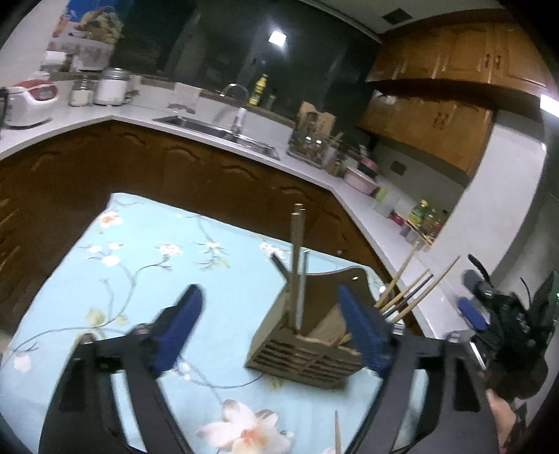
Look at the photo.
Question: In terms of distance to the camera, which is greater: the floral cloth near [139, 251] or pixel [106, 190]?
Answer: It would be pixel [106, 190].

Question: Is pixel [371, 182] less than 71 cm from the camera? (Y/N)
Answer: N

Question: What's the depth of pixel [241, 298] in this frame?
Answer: Depth: 36.9 cm.

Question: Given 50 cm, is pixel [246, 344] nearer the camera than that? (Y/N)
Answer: Y

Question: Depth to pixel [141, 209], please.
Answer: Pixel [141, 209] sits about 44.2 cm away.

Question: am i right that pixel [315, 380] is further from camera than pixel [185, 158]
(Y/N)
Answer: N

